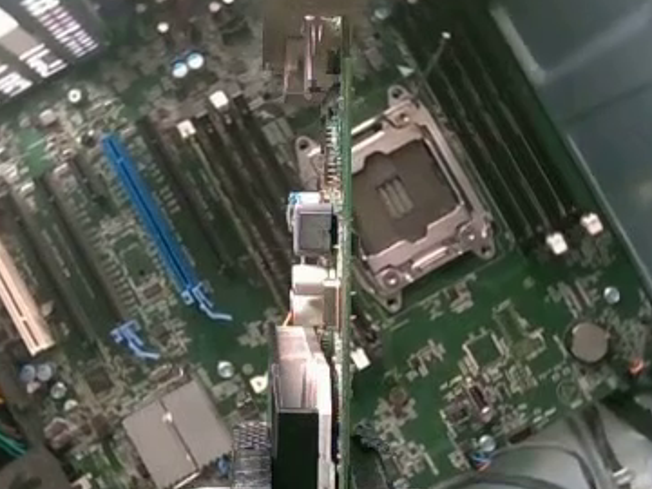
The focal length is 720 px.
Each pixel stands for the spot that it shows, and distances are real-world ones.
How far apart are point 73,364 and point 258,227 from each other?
121mm

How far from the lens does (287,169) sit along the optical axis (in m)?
0.371

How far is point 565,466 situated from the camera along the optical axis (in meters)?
0.392

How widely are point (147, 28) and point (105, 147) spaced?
0.221 feet

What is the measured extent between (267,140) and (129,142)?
73 millimetres

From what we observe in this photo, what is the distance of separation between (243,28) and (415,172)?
118 millimetres

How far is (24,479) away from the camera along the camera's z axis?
30.6 cm

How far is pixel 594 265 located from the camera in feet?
1.252

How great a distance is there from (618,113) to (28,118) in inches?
11.43

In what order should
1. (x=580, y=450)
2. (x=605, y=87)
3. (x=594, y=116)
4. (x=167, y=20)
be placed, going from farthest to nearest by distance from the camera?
1. (x=580, y=450)
2. (x=167, y=20)
3. (x=594, y=116)
4. (x=605, y=87)

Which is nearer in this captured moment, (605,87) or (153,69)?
(605,87)

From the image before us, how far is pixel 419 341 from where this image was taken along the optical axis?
0.377m

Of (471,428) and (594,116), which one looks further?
(471,428)

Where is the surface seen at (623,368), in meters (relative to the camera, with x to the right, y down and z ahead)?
(0.152, 0.063, 0.378)

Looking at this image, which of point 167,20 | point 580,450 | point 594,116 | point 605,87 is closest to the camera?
point 605,87

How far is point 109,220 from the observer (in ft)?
1.207

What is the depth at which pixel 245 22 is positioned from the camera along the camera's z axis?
1.218 ft

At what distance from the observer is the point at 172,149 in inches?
14.49

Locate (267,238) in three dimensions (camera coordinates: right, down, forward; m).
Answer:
(-0.031, -0.004, 0.369)

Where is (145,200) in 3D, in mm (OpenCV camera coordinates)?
(-93, -23, 360)

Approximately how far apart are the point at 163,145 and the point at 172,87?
32 mm

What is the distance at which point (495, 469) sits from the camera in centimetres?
38.1

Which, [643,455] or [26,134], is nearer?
[26,134]
